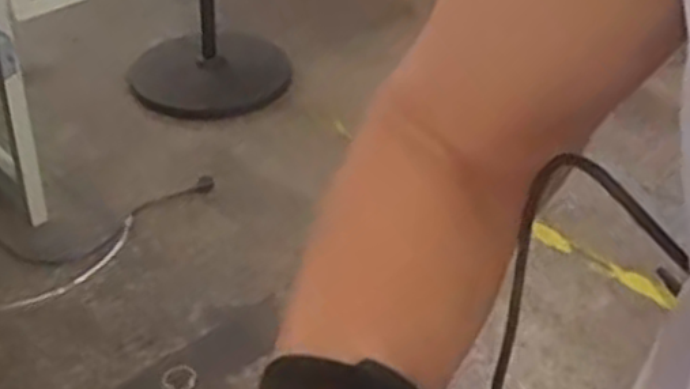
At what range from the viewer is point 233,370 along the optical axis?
1538 millimetres

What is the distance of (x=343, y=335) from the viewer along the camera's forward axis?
0.387 m

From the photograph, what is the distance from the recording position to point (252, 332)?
1629 millimetres

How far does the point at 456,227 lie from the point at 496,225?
3.0 centimetres

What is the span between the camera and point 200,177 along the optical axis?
198.2 cm

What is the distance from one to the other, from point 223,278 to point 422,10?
1047mm

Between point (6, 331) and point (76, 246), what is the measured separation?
26.6 cm

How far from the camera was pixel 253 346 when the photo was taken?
1598 millimetres

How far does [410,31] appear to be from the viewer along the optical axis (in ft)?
8.006

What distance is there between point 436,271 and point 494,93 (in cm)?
7.8

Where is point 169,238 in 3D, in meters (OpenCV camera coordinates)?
(-0.348, 0.088, 1.836)

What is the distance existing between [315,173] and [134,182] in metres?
0.393

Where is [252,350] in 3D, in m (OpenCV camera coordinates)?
(-0.158, 0.265, 1.590)

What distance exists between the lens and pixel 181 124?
212.0 centimetres

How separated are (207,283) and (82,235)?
0.991 ft

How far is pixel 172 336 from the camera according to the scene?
1615 mm

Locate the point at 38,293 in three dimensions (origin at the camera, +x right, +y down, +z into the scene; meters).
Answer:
(-0.569, 0.184, 1.683)

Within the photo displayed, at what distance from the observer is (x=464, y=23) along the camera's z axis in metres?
0.406
